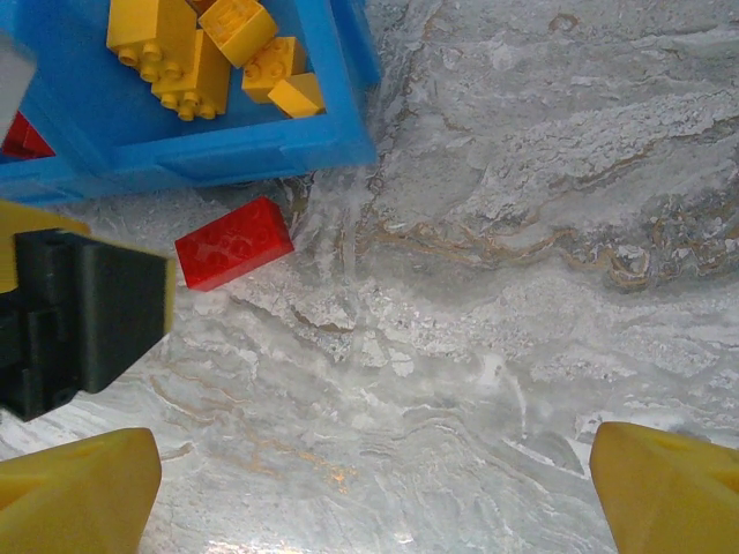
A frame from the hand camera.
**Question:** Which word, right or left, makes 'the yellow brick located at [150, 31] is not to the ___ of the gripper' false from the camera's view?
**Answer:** left

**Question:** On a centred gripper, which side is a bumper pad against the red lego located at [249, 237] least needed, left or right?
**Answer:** right

